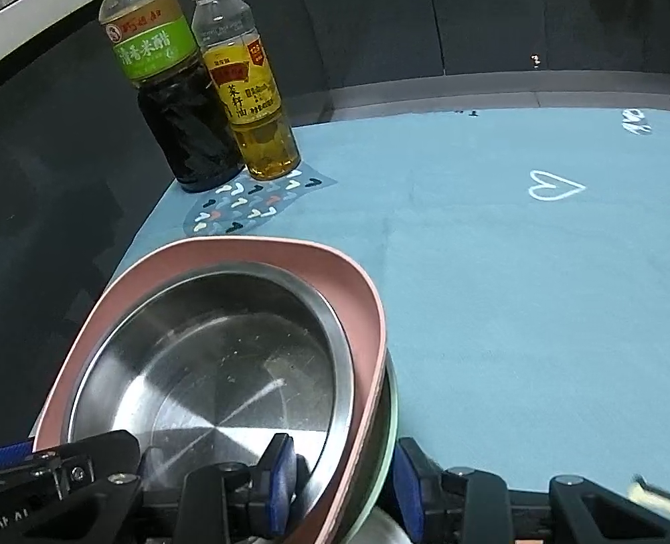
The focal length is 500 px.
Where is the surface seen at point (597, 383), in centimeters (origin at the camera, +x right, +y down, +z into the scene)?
(15.4, 6.2, 25.8)

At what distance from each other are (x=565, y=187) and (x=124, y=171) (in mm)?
559

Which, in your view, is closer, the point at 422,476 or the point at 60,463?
the point at 422,476

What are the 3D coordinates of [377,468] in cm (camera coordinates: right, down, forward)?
(1.2, 5.7, 13.7)

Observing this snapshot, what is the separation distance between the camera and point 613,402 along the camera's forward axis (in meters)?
0.25

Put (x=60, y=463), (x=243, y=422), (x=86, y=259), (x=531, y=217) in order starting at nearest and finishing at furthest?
(x=60, y=463)
(x=243, y=422)
(x=531, y=217)
(x=86, y=259)

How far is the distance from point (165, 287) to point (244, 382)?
5.0 cm

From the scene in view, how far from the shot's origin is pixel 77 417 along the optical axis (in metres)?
0.17

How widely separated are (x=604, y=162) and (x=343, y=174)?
0.25m

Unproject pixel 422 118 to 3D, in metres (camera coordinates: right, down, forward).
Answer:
(0.094, -0.169, 0.519)

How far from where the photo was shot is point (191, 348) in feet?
0.63

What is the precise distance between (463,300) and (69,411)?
0.823 ft

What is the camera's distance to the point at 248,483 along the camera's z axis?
0.10 meters

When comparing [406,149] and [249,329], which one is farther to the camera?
[406,149]

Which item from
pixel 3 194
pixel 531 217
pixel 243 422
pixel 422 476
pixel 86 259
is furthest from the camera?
pixel 86 259

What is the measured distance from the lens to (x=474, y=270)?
0.35m

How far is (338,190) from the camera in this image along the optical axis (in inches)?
17.88

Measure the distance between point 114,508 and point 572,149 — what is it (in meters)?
0.47

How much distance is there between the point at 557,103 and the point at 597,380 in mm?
1486

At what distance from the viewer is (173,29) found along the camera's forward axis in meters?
0.41

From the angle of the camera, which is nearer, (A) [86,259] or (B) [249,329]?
(B) [249,329]

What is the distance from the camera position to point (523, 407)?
0.26 metres

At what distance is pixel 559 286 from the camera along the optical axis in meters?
0.32
